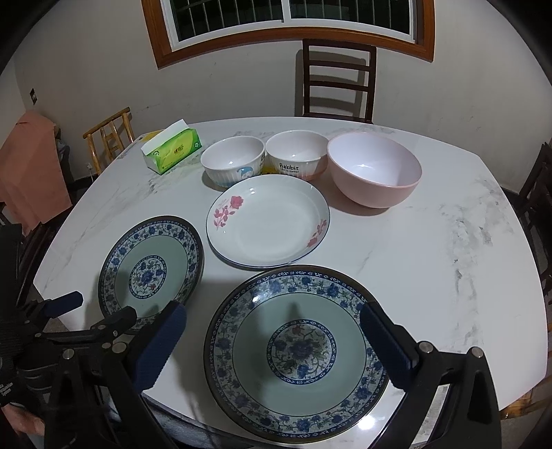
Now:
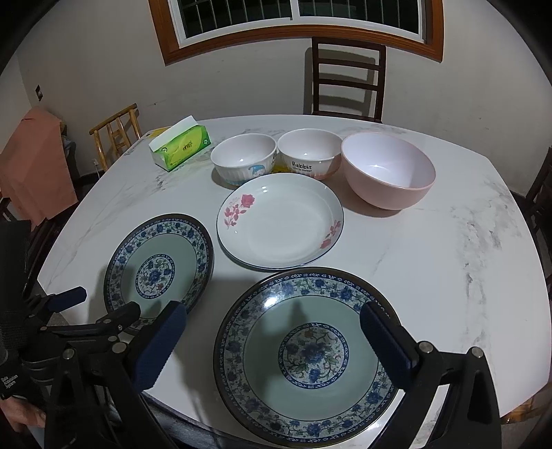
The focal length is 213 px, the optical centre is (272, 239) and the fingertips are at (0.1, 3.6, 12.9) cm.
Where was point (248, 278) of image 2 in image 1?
[237, 277]
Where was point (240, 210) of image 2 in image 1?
[229, 212]
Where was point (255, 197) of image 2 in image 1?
[243, 198]
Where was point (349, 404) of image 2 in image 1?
[338, 400]
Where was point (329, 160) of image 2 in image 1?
[316, 160]
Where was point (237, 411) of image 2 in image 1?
[227, 406]
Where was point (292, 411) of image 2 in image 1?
[281, 407]
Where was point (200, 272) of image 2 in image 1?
[190, 272]
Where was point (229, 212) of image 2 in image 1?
[218, 213]
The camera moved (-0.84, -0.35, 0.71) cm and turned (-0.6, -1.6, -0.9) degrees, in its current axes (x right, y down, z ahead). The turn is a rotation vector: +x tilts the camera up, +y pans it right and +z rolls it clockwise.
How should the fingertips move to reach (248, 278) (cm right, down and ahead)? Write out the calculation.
Same point in image 1: (237, 277)
Lens distortion: small
With the camera's turn undone = (237, 277) rotated by (0.6, 1.6, 0.9) degrees = (243, 274)
Parallax in x = 243 - 248 = -5 px, too small to triangulate
Estimated depth ≈ 26.2 cm
Right of the camera = (x - centre x) · depth / focal length = (248 - 272) · 26.2 / 213 = -3.0 cm
Down from the camera = (y - centre y) · depth / focal length = (278 - 239) · 26.2 / 213 = 4.8 cm
Offset = (right, down, depth) - fingertips = (-3.0, 4.8, 26.2) - (0.1, 3.6, 12.9) = (-3.1, 1.2, 13.3) cm
Between the fingers? no
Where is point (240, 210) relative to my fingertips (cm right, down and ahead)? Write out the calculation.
Same point in image 1: (229, 212)
Lens distortion: small
With the camera's turn undone = (229, 212) rotated by (0.6, 1.6, 0.9) degrees = (236, 209)
Parallax in x = 236 - 240 = -4 px, too small to triangulate
Estimated depth ≈ 31.7 cm
Right of the camera = (x - centre x) · depth / focal length = (240 - 272) · 31.7 / 213 = -4.8 cm
Down from the camera = (y - centre y) · depth / focal length = (210 - 239) · 31.7 / 213 = -4.3 cm
Offset = (right, down, depth) - fingertips = (-4.8, -4.3, 31.7) - (0.1, 3.6, 12.9) = (-4.9, -7.9, 18.8) cm
Between the fingers? no
